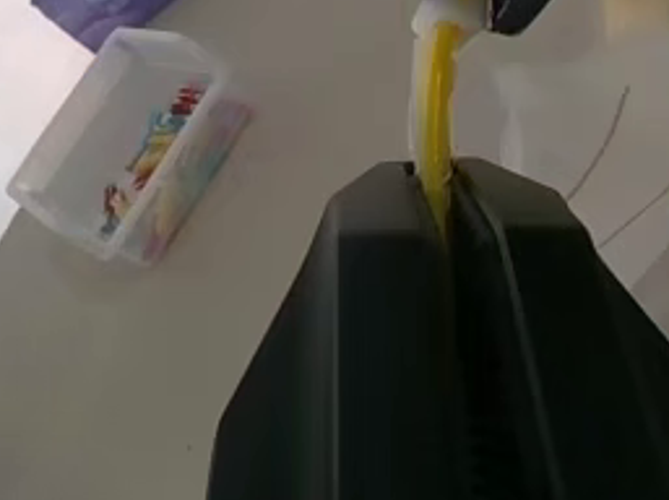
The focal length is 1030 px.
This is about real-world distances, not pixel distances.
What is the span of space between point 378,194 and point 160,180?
1.232ft

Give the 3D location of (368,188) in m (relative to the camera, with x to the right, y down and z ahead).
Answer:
(0.003, -0.005, 0.083)

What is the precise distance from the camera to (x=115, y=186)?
0.522 meters

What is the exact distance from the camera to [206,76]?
0.470 meters

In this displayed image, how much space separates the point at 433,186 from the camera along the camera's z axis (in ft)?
0.279

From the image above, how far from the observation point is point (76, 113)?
1.725 feet

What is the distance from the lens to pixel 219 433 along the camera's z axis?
7.0cm

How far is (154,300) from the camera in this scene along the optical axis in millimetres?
446

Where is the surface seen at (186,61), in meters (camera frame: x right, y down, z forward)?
(-0.070, -0.089, 0.482)

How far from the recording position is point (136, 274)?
1.544 ft

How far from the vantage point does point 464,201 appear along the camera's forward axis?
0.269 feet

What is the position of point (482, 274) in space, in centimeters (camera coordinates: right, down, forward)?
(1.1, 0.2, 7.6)

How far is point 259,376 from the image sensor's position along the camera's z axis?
0.072 m
